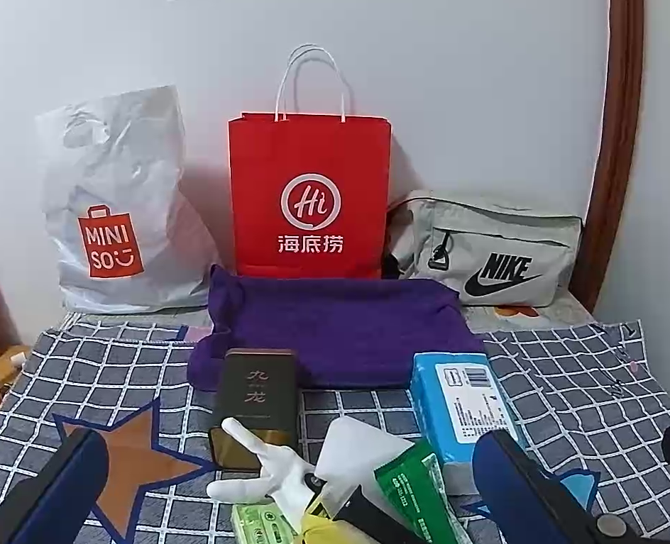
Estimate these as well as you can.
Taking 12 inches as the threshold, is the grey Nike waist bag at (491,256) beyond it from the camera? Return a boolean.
true
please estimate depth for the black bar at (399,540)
Roughly 11.0 inches.
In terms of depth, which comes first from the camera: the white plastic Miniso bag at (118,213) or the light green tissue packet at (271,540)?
The light green tissue packet is in front.
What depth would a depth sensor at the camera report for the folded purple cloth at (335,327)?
I'd say 24.0 inches.
